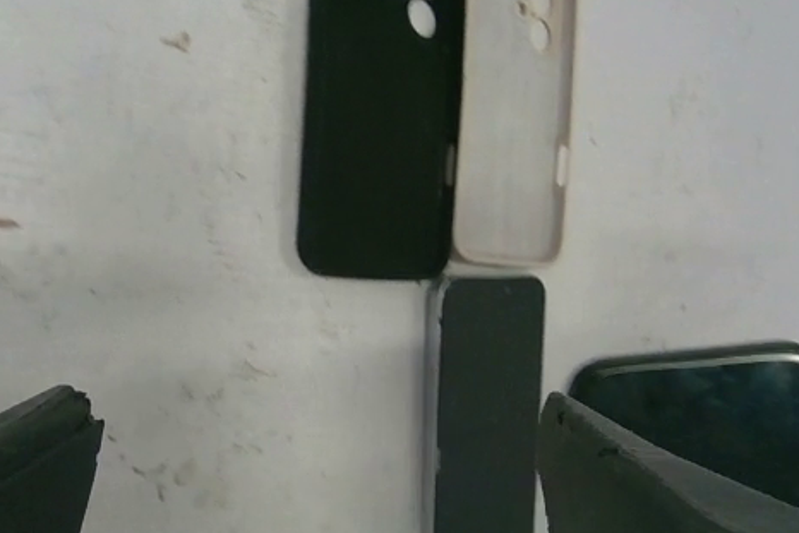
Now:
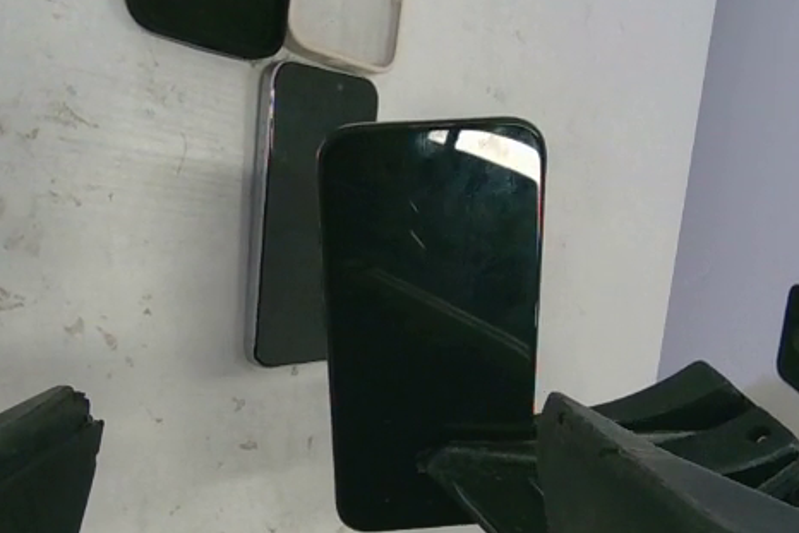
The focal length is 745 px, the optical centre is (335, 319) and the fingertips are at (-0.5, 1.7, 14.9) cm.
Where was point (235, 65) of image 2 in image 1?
[403, 288]
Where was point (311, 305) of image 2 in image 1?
[491, 511]
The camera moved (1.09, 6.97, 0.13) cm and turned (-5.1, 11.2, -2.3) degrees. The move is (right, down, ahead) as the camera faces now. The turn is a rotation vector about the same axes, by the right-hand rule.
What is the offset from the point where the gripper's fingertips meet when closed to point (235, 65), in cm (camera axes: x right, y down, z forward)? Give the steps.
Match in image 1: (403, 288)
Lens distortion: small
Without the rotation = (403, 288) rotated by (5.1, -11.2, 2.3) degrees = (259, 221)
Disparity in y = 221 - 65 = 156 px
Pixels from centre = 221 - 319 = -98 px
Depth = (focal length * move down - pixels from centre * move ahead) / disparity = (745 * 6.97 - (-98) * 0.13) / 156 = (5192.65 - (-12.74)) / 156 = 5205.39 / 156 = 33.4 cm
Right of the camera = (x - centre x) * depth / focal length = (235 - 335) * 33.4 / 745 = -4.5 cm
Down from the camera = (y - centre y) * depth / focal length = (65 - 319) * 33.4 / 745 = -11.4 cm
From the fingertips = (right, down, depth) - fingertips = (-4.5, -11.4, 33.4) - (-0.5, 1.7, 14.9) = (-4.0, -13.1, 18.5) cm
Between the fingers? no
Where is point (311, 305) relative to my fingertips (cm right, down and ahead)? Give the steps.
Match in image 1: (491, 511)
Lens distortion: small
Without the rotation = (491, 511) rotated by (5.1, -11.2, 2.3) degrees = (335, 441)
Disparity in y = 441 - 305 = 136 px
Pixels from centre = 441 - 319 = 122 px
Depth = (focal length * move down - pixels from centre * move ahead) / disparity = (745 * 6.97 - 122 * 0.13) / 136 = (5192.65 - 15.86) / 136 = 5176.79 / 136 = 38.1 cm
Right of the camera = (x - centre x) * depth / focal length = (311 - 335) * 38.1 / 745 = -1.2 cm
Down from the camera = (y - centre y) * depth / focal length = (305 - 319) * 38.1 / 745 = -0.7 cm
From the fingertips = (right, down, depth) - fingertips = (-1.2, -0.7, 38.1) - (-0.5, 1.7, 14.9) = (-0.7, -2.4, 23.2) cm
Between the fingers? no
